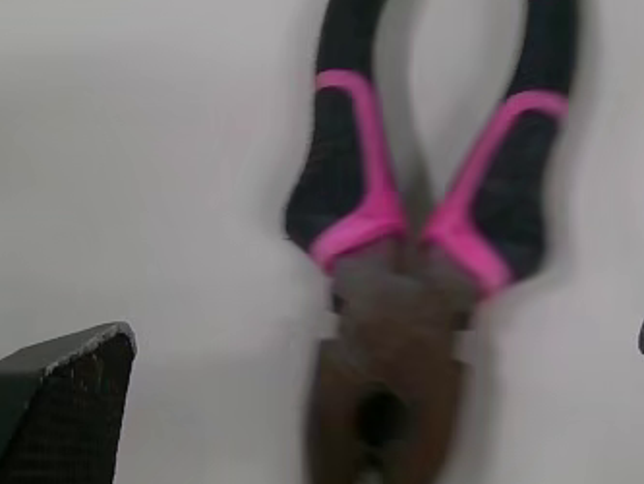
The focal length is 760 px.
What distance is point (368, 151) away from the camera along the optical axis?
15.4 centimetres

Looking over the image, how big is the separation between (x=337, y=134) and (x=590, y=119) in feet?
0.194

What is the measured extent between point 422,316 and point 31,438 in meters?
0.085

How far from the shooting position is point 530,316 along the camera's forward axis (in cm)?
16.2

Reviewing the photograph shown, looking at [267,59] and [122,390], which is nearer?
[122,390]

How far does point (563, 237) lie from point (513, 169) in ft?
0.083

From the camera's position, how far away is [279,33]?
0.193 metres

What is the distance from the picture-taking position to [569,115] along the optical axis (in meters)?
0.172

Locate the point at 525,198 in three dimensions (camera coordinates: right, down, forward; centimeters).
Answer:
(3.9, -0.8, 14.8)

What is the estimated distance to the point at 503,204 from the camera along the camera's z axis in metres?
0.147

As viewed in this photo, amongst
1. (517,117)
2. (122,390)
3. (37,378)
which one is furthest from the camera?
(517,117)

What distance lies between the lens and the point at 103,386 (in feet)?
0.291

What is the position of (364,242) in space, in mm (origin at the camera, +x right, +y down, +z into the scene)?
(8, 0, 149)

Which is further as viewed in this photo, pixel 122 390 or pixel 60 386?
pixel 122 390

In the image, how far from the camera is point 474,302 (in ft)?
0.472

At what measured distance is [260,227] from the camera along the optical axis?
176mm

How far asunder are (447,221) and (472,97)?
0.044 meters

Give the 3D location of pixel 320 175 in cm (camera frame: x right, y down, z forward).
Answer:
(0.0, -1.3, 15.4)

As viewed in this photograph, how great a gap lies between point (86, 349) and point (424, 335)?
0.228ft

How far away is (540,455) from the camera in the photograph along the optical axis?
14.9 centimetres

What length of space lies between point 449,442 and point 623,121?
0.085 m

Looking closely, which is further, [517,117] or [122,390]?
[517,117]

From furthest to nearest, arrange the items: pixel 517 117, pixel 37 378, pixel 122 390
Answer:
pixel 517 117 > pixel 122 390 > pixel 37 378
